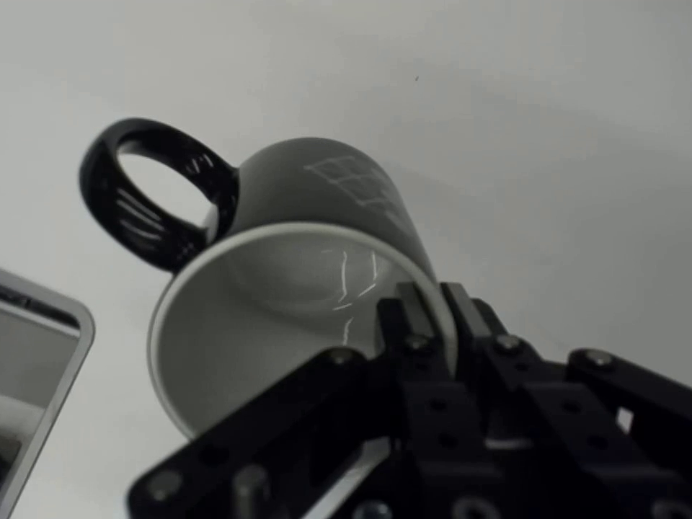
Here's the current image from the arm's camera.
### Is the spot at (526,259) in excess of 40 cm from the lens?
no

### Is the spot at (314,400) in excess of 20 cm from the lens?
no

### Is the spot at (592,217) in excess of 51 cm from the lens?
no

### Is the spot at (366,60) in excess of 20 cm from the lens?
yes

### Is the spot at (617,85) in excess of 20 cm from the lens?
yes

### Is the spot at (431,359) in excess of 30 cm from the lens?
no

